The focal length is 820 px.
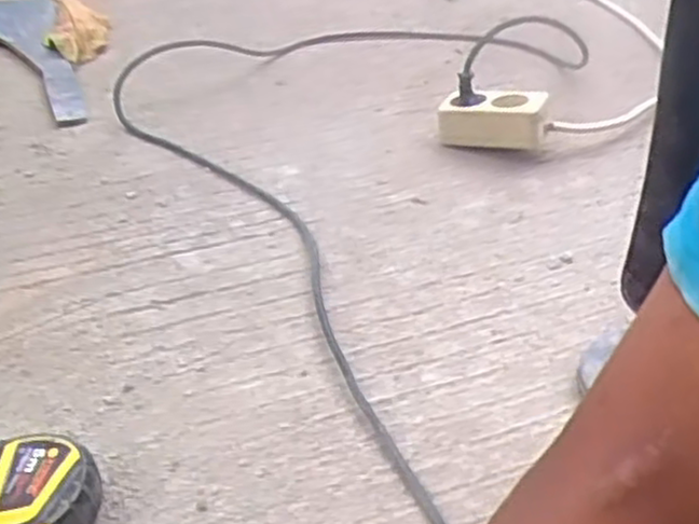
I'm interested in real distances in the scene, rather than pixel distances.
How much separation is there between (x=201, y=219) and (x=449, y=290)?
232 mm

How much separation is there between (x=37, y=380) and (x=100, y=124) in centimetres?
37.4

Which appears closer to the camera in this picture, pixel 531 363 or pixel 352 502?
pixel 352 502

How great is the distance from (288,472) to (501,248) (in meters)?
0.290

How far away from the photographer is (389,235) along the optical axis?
0.713 meters

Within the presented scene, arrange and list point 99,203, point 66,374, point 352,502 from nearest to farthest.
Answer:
1. point 352,502
2. point 66,374
3. point 99,203

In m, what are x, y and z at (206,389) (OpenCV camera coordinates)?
(-0.098, 0.088, 0.565)

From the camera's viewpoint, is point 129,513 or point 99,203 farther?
point 99,203

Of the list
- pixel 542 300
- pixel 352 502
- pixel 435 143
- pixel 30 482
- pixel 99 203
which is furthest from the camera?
pixel 435 143

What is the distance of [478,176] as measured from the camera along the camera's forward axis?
2.630ft

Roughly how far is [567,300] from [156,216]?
14.25 inches

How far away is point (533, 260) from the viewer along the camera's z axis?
2.250ft

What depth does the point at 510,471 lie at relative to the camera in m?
0.520

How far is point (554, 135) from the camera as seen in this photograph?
2.688ft

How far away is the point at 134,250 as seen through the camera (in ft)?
2.298

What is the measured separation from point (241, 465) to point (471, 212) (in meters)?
0.340

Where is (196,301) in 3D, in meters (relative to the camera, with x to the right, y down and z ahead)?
(-0.119, 0.031, 0.641)

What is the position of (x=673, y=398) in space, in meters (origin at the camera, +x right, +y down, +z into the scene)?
(0.072, 0.030, 0.186)

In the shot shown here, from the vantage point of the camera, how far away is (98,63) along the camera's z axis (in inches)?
40.53

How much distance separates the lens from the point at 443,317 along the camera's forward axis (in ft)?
2.076

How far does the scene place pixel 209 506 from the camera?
1.605ft

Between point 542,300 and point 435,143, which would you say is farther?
point 435,143

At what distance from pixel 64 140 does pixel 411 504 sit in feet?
1.808
